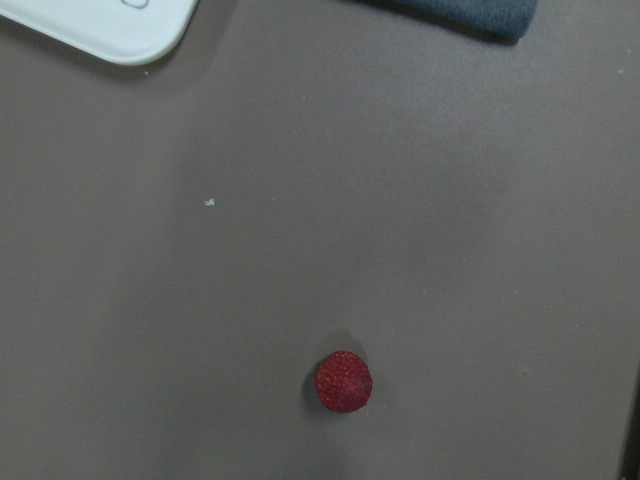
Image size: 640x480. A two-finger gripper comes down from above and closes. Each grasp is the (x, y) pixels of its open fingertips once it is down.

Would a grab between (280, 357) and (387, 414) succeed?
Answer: Yes

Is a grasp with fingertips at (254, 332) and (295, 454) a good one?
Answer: No

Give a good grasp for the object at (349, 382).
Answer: [[292, 383], [389, 363]]

